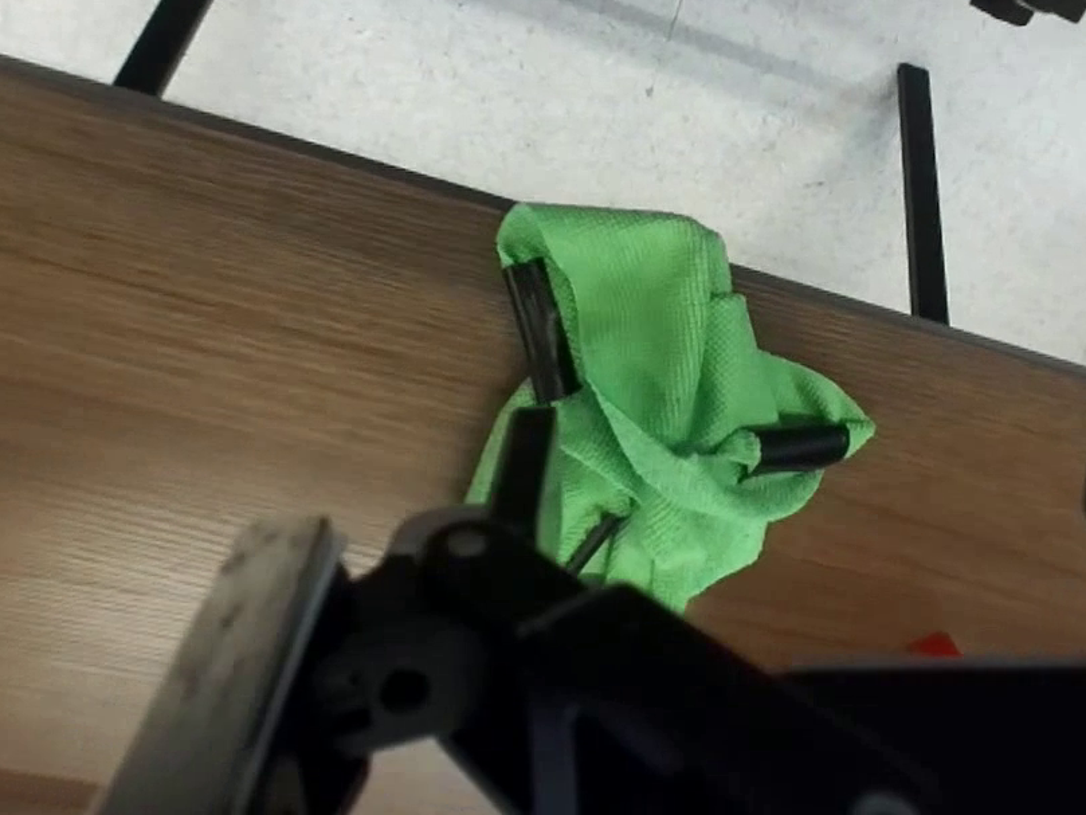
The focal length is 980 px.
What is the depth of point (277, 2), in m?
1.003
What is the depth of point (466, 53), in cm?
103.8
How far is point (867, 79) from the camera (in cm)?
107.9
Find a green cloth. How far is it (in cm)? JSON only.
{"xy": [683, 383], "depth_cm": 33.1}
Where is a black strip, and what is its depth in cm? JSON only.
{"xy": [164, 38], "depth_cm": 77.9}
